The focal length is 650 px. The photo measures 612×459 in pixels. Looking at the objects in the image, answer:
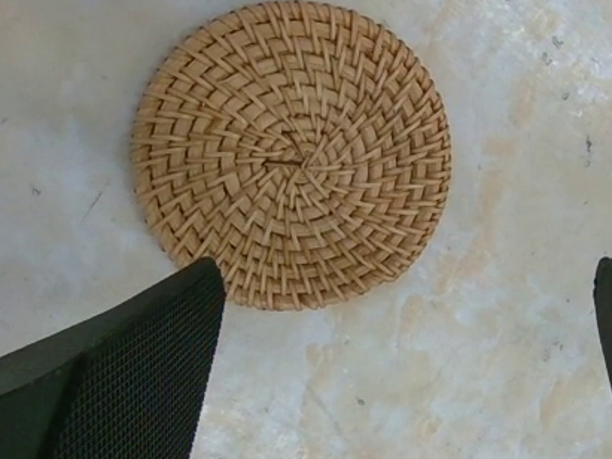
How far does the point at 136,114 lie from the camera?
19.6 centimetres

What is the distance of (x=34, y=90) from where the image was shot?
196 millimetres

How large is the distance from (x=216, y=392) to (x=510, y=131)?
13.2 cm

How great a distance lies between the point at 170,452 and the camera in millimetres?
123

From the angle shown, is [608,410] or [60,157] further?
[608,410]

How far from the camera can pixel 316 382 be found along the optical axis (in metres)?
0.23

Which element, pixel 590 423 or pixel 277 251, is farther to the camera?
pixel 590 423

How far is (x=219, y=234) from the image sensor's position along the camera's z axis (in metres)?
0.21

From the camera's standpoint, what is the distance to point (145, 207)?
0.661ft

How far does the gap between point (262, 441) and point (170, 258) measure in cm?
7.2

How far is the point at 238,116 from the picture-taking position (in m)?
0.20

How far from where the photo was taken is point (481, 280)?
0.737 ft

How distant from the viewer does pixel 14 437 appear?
7.6 cm

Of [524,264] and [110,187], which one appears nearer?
[110,187]

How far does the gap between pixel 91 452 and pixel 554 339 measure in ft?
0.61

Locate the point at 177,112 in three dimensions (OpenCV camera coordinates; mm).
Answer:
(-37, -35, 196)

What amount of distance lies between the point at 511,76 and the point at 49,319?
0.17m

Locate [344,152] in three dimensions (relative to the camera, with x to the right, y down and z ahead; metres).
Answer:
(0.013, -0.024, 0.203)

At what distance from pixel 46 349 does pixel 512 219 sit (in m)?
0.17

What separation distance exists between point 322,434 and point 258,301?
0.181 feet

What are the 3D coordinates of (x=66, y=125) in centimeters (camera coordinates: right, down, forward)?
(-6.9, -3.1, 19.9)
